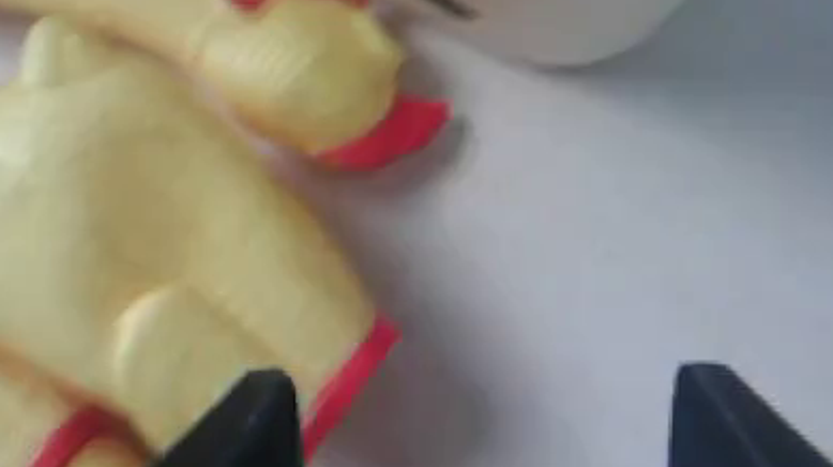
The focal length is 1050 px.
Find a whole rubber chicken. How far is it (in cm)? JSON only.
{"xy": [86, 226], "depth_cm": 24.5}
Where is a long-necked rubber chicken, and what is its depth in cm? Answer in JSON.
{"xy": [296, 54], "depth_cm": 29.8}
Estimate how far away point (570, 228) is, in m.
0.325
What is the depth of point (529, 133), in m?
0.331
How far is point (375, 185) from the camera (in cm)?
32.8
